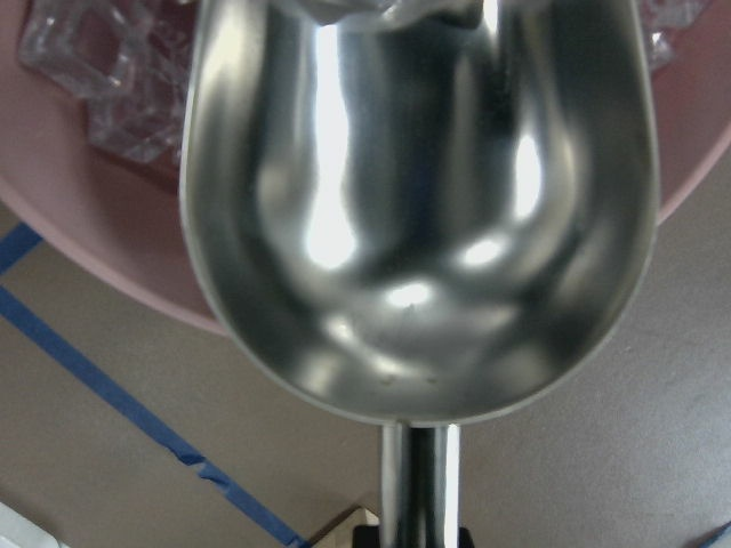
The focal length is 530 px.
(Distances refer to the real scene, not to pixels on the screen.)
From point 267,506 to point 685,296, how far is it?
0.781 ft

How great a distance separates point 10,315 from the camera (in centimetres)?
21.5

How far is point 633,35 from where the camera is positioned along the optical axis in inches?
4.59

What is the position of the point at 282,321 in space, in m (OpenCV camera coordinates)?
(-0.018, 0.011, 0.114)

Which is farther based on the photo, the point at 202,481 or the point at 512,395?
the point at 202,481

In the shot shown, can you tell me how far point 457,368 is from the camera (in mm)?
113

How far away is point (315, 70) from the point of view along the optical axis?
4.86 inches

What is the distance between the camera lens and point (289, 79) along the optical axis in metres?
0.122

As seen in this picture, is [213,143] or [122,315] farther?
[122,315]

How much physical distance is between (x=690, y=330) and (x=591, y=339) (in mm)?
204

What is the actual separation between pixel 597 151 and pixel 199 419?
20.6cm

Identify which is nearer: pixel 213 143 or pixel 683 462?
pixel 213 143

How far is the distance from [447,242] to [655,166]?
0.047m

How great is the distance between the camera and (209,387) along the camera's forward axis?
9.50 inches

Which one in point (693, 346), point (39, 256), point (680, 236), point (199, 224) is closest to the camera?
point (199, 224)

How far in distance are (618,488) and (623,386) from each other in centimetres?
7.2

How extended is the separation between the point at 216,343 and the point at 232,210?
0.435 feet

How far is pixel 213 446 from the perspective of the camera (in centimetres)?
25.3

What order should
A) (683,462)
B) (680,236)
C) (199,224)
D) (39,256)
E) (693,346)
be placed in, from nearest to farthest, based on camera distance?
1. (199,224)
2. (39,256)
3. (680,236)
4. (693,346)
5. (683,462)

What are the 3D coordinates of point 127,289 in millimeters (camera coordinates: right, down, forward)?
(-59, 4, 130)

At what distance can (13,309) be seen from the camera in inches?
8.43

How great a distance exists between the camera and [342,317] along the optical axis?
118mm

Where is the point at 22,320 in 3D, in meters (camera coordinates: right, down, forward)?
(-0.142, 0.020, 0.216)
